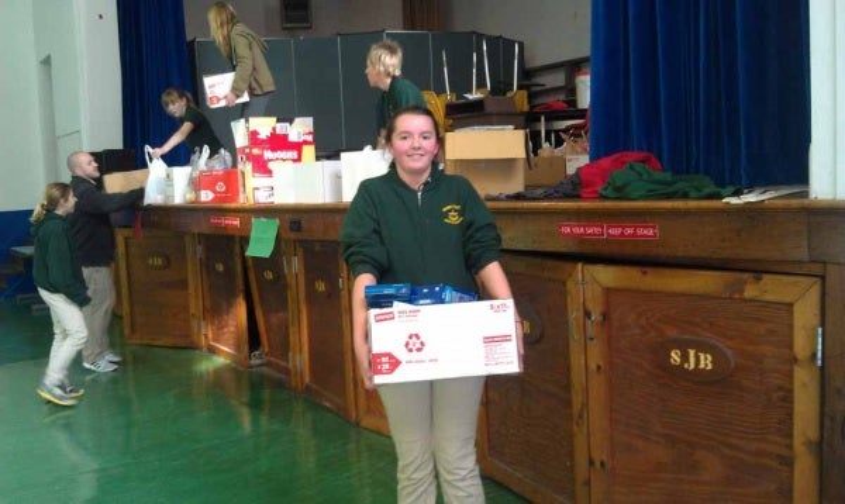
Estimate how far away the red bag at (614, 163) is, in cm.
254.9
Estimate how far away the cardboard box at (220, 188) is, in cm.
442.6
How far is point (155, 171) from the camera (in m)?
5.000
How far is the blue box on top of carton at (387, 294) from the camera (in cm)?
179.2
